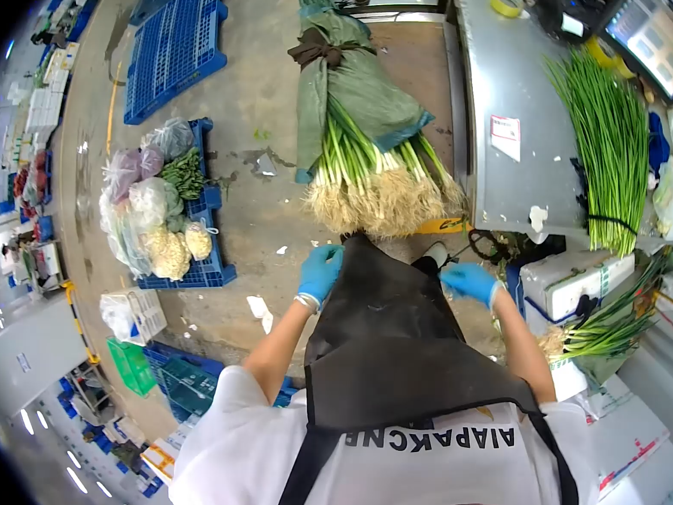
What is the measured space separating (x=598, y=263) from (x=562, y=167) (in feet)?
1.622

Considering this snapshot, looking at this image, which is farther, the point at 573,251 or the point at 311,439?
the point at 573,251

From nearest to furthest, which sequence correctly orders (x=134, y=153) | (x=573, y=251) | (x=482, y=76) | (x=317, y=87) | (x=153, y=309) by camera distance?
(x=482, y=76) → (x=317, y=87) → (x=573, y=251) → (x=134, y=153) → (x=153, y=309)

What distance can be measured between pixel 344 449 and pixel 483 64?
2.299 ft

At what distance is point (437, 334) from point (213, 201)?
4.747 ft

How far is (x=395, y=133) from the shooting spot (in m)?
0.557

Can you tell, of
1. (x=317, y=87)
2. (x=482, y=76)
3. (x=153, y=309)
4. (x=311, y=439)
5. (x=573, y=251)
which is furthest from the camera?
(x=153, y=309)

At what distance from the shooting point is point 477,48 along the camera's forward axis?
15.68 inches

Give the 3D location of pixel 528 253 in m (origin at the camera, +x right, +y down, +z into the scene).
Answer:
(1.010, 0.009, 1.134)

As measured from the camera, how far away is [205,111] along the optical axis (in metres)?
1.411

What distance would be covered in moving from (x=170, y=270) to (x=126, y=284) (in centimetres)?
138.9

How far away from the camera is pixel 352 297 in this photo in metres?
0.629

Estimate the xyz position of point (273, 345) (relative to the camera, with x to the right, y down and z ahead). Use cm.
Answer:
(-10.7, 15.5, 41.9)

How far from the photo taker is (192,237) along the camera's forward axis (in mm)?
1368

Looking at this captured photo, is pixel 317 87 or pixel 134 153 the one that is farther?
pixel 134 153

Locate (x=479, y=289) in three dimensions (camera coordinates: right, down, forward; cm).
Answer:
(27.0, 7.0, 44.6)

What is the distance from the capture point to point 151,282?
1677mm

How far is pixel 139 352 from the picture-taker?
1853 millimetres

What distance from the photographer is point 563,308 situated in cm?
61.5

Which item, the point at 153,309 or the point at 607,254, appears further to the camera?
the point at 153,309

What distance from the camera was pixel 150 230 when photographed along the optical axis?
1221mm

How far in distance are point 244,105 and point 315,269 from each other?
4.529 feet

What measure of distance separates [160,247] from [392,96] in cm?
148.3
